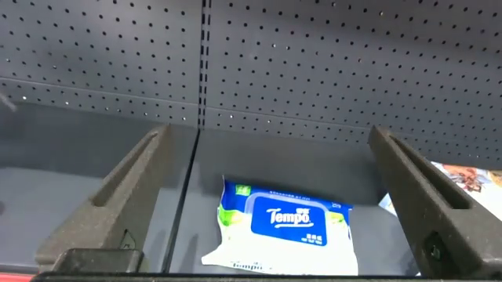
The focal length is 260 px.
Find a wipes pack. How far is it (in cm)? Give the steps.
Location: (285, 229)
Edges: (218, 222), (351, 242)
Span in pixels = sqrt((351 - 218)**2 + (242 - 222)**2) = 134 px
True span ~ 17.6 cm
Distance from the camera = focal length * true span / span in pixels = 260 * 17.6 / 134 = 34.1 cm
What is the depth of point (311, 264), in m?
0.301
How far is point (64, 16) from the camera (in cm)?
38.9
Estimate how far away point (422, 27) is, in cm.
39.4
